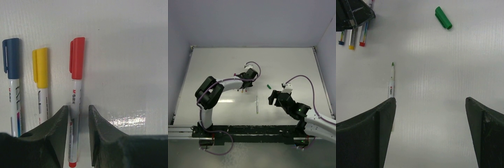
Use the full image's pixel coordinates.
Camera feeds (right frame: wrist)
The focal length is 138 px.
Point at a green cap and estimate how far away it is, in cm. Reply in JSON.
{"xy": [443, 17], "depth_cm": 23.1}
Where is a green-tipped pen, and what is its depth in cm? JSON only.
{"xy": [391, 85], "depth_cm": 26.2}
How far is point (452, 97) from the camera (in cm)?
23.0
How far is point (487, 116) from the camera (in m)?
0.09
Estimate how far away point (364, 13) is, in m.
0.26
